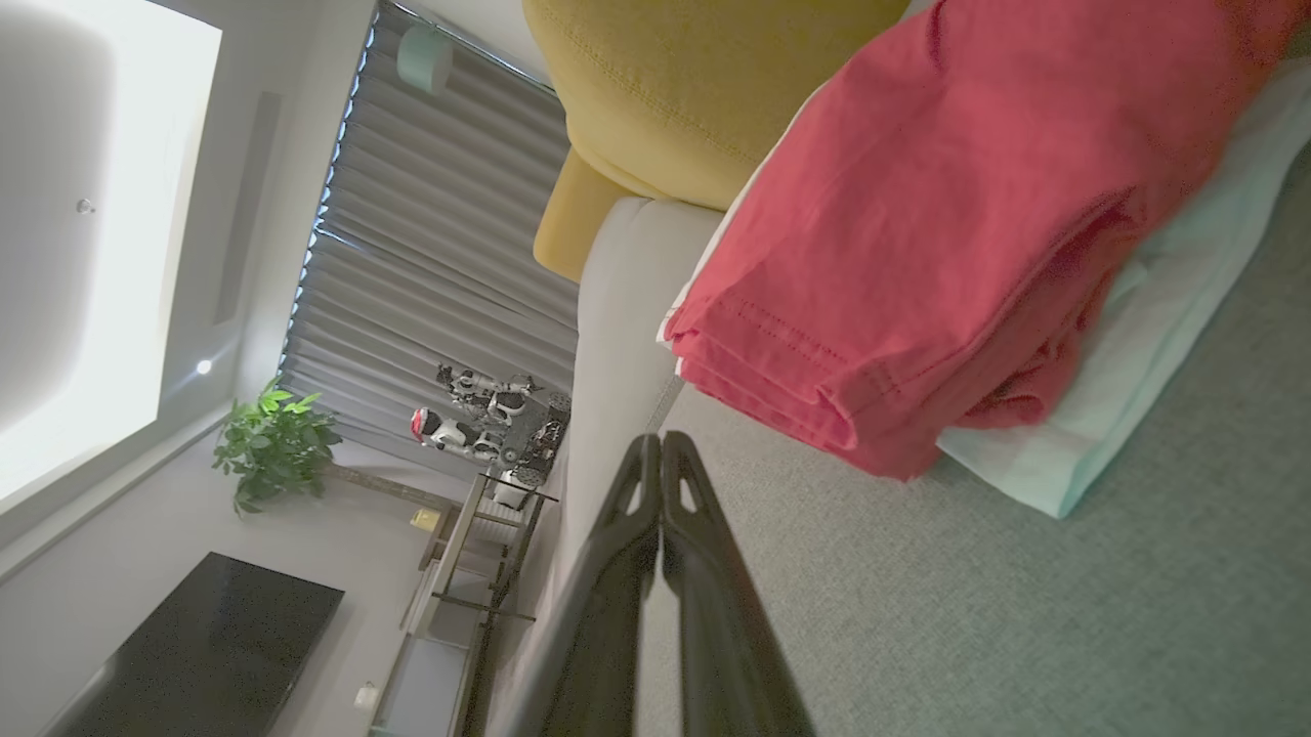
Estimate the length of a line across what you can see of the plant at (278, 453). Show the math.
Physical span ≈ 64.2 cm
Endpoints: (254, 401), (297, 493)
Apparent span = √((297 − 254)² + (493 − 401)²) = 102 px
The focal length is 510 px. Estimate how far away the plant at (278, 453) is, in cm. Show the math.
Depth = focal length × physical span / apparent span = 510 × 64.2 / 102 = 321.0 cm
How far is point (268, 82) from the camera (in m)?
2.750
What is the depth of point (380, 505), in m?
3.539
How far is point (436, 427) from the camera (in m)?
3.779
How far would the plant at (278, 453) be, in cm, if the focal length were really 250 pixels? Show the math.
Depth = focal length × physical span / apparent span = 250 × 64.2 / 102 = 157.4 cm
